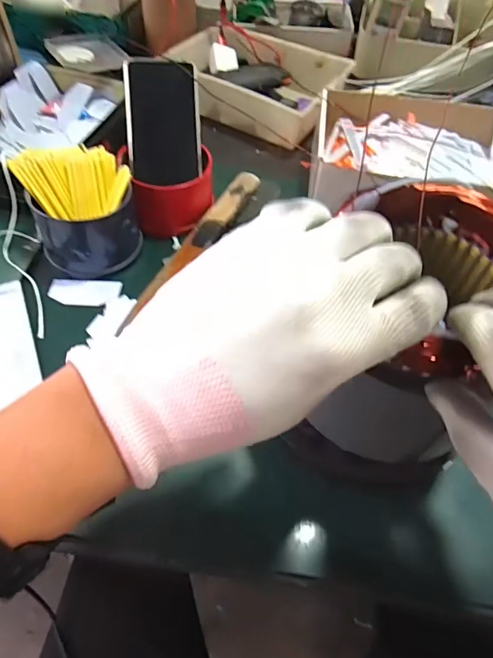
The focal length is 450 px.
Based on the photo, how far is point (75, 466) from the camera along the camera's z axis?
165 millimetres

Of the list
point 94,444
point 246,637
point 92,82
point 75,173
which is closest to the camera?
point 94,444

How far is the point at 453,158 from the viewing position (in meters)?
0.56

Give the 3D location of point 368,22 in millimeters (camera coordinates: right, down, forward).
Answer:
(192, -484, 713)

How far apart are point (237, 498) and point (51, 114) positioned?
0.54 meters

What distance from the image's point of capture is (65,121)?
580mm

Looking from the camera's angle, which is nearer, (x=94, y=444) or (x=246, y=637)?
(x=94, y=444)

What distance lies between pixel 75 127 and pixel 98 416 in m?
0.52

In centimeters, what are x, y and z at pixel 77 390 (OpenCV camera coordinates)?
(-6.6, 2.4, 17.6)

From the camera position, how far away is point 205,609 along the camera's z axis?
92.1 cm

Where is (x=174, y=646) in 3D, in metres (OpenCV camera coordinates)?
(-0.077, 0.340, 0.484)

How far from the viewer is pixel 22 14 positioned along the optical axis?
0.72 m

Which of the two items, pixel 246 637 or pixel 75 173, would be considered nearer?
pixel 75 173

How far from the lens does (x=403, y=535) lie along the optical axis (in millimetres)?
331

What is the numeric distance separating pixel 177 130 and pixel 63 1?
0.42m

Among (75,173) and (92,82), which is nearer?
(75,173)

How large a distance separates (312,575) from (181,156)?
0.43 metres

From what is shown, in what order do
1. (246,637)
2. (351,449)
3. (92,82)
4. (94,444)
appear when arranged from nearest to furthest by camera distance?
(94,444)
(351,449)
(92,82)
(246,637)

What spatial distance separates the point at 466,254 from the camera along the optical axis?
31.1 centimetres

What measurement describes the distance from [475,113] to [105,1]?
59.7 centimetres

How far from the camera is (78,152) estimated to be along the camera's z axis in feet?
1.48

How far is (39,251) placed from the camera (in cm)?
48.3

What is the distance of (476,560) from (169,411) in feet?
0.91
